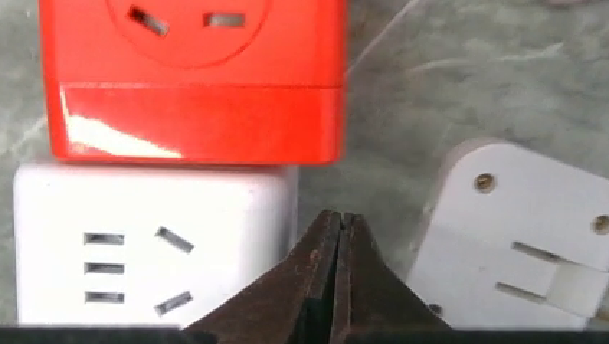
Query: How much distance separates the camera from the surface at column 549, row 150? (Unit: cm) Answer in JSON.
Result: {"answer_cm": 18.0}
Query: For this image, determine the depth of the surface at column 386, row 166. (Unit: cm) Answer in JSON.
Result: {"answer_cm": 18.4}
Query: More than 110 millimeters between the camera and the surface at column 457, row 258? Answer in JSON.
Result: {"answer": true}
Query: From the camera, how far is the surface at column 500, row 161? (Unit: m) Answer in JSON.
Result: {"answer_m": 0.166}
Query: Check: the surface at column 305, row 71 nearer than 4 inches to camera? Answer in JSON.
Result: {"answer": false}
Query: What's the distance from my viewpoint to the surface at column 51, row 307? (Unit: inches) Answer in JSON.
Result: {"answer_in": 5.3}
